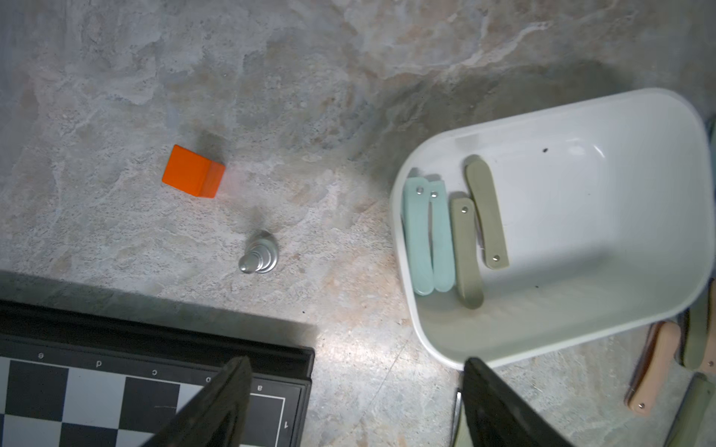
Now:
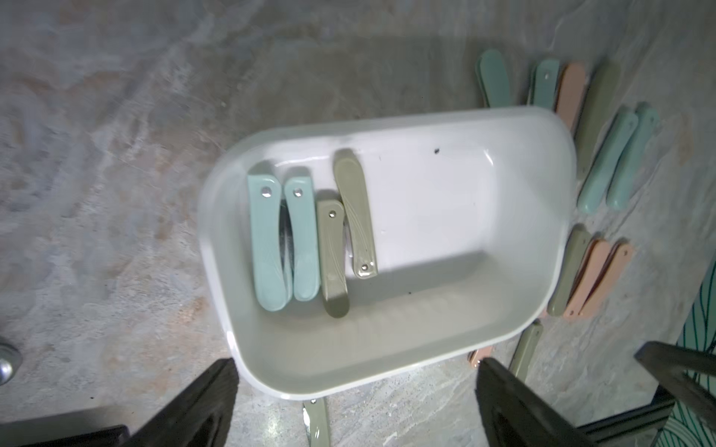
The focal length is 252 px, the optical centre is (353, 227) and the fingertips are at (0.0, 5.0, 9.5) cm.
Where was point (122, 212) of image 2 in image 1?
[382, 165]
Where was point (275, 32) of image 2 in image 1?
[517, 67]
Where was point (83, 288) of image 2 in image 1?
[338, 215]
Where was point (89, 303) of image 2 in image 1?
[336, 228]
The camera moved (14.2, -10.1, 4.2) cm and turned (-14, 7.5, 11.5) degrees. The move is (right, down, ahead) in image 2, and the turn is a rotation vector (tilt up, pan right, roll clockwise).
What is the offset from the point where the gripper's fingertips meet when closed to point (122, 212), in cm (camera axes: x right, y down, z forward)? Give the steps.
In image 1: (382, 165)
Lens distortion: small
With the camera's turn undone = (382, 165) rotated by (14, -7.5, -11.5) degrees = (329, 93)
Parallax in x = 329 - 122 = 207 px
Pixels from centre = 329 - 353 = -24 px
Depth = (focal length * move right - pixels from centre * move ahead) / parallax = (252 * 14.2 - (-24) * 4.2) / 207 = (3578.4 - (-100.8)) / 207 = 3679.2 / 207 = 17.8 cm
Right of the camera = (x - centre x) * depth / focal length = (122 - 353) * 17.8 / 252 = -16.3 cm
Down from the camera = (y - centre y) * depth / focal length = (212 - 227) * 17.8 / 252 = -1.1 cm
Offset = (right, down, depth) - fingertips = (-16.3, -1.1, 17.8) - (0.0, 5.0, 9.5) = (-16.3, -6.1, 8.3) cm
Between the fingers? no
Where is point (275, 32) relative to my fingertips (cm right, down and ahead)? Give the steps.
In image 1: (517, 67)
Lens distortion: small
With the camera's turn undone = (517, 67) rotated by (14, -7.5, -11.5) degrees = (459, -54)
Parallax in x = 459 - 275 = 184 px
Pixels from centre = 459 - 353 = 106 px
Depth = (focal length * move right - pixels from centre * move ahead) / parallax = (252 * 14.2 - 106 * 4.2) / 184 = (3578.4 - 445.2) / 184 = 3133.2 / 184 = 17.0 cm
Right of the camera: about -5.3 cm
Down from the camera: about -12.4 cm
Offset = (right, down, depth) - fingertips = (-5.3, -12.4, 17.0) - (0.0, 5.0, 9.5) = (-5.3, -17.4, 7.5) cm
Between the fingers? no
